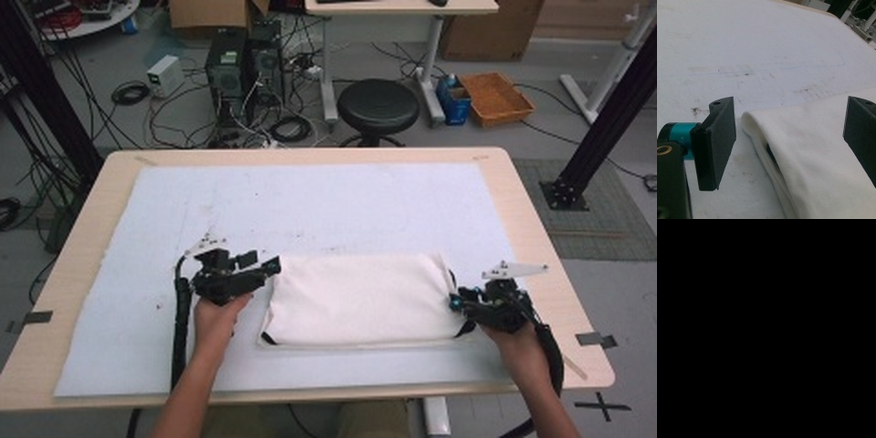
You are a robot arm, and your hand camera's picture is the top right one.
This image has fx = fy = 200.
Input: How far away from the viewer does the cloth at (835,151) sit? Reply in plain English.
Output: The depth of the cloth at (835,151) is 18.9 centimetres.
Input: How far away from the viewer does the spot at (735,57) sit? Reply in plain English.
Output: The depth of the spot at (735,57) is 22.4 centimetres.
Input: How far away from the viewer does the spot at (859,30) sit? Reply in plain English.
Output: The depth of the spot at (859,30) is 261.3 centimetres.
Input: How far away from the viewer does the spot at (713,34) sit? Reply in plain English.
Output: The depth of the spot at (713,34) is 23.6 centimetres.
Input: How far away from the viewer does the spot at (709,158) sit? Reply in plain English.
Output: The depth of the spot at (709,158) is 7.3 centimetres.
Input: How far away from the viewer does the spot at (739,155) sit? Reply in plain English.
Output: The depth of the spot at (739,155) is 14.4 centimetres.
